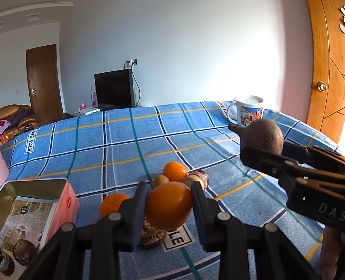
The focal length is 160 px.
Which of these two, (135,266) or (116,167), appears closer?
(135,266)

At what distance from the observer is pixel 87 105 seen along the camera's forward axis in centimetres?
266.0

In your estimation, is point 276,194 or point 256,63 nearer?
point 276,194

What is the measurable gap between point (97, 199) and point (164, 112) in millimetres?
320

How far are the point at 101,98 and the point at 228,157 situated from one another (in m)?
2.04

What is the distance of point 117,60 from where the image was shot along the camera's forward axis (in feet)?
5.86

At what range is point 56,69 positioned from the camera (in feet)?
10.19

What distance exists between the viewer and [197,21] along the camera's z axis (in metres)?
1.07

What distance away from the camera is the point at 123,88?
162.1cm

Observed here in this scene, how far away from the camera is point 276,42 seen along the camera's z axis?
2.658 ft

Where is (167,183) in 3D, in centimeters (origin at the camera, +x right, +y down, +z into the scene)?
(-0.4, 3.2, 11.7)

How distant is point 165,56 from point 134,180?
143.1 cm

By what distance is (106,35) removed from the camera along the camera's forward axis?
5.747 feet

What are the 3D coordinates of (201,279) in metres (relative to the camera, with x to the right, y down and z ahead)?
(0.029, 0.135, 0.110)

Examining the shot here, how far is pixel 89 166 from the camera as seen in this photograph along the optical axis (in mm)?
291

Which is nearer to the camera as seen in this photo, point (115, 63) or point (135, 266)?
point (135, 266)

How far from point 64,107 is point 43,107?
0.62m
